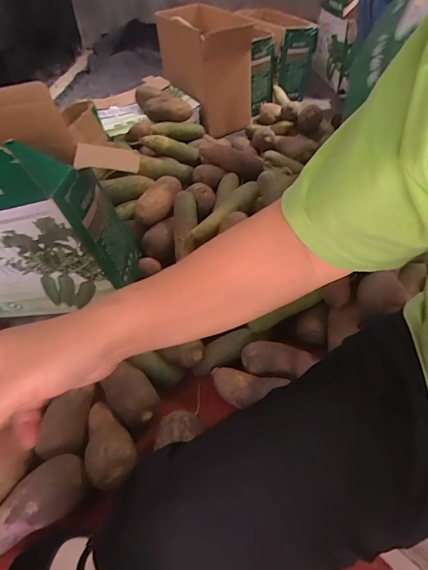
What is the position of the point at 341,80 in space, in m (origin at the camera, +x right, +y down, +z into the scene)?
(0.531, -0.853, 1.647)

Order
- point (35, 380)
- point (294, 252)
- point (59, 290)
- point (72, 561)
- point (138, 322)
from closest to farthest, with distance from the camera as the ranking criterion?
point (35, 380)
point (138, 322)
point (294, 252)
point (72, 561)
point (59, 290)

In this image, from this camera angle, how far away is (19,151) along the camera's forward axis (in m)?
0.520

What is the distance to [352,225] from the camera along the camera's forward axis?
273 millimetres

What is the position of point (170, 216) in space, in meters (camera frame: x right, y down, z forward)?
(-0.104, -0.163, 0.934)

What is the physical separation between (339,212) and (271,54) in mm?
1432

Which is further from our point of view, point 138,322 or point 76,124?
point 76,124

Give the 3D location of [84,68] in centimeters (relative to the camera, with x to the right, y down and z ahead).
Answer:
(-67.1, -112.7, 205.2)

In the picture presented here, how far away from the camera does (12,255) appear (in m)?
0.614

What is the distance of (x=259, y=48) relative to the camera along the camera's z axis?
4.577 feet

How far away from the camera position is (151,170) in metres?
0.984

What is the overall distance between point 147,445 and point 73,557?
20.2 centimetres

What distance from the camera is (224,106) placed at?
142.7 cm

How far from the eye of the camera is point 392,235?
263 millimetres

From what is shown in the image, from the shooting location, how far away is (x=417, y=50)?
8.70 inches

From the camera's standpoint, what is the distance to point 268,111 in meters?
1.467

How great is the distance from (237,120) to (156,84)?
328 millimetres

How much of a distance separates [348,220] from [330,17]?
169.4 cm

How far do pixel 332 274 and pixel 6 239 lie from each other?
482 millimetres

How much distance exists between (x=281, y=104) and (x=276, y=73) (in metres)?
0.128

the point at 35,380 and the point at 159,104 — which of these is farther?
the point at 159,104

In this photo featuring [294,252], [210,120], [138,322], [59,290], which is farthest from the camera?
[210,120]
